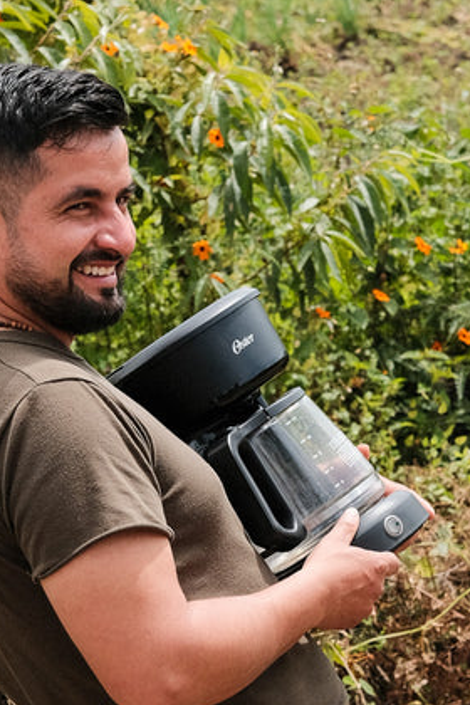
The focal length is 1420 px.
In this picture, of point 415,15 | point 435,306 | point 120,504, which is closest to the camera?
point 120,504

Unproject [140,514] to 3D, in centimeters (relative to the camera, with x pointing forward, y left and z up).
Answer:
(142, 9, -16)

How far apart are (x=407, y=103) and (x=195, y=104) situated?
2.73 m

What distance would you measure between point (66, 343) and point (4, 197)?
19 cm

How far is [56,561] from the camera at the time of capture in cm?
142

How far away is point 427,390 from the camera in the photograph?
4.07 m

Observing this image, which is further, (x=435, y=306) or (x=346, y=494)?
(x=435, y=306)

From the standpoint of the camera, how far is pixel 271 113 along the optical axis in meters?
3.75

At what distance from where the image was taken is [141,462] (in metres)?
1.53

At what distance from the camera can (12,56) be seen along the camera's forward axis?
3.57 m

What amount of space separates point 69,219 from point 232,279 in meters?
2.51

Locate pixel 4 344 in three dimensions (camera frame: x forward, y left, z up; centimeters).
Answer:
(157, 25, 1)

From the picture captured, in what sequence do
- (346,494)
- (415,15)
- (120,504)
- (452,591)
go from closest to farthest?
(120,504) < (346,494) < (452,591) < (415,15)

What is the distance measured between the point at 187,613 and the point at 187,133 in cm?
255

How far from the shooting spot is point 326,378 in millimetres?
3979

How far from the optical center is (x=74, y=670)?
1.57 m

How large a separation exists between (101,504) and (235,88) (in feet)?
8.03

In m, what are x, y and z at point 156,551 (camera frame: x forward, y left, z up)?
(1.44, 0.08, -0.20)

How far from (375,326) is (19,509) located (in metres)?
2.90

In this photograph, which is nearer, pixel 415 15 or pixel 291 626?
pixel 291 626

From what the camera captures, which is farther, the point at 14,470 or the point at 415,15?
the point at 415,15

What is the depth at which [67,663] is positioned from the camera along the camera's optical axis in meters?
1.57

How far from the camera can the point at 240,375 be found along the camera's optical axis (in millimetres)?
1814
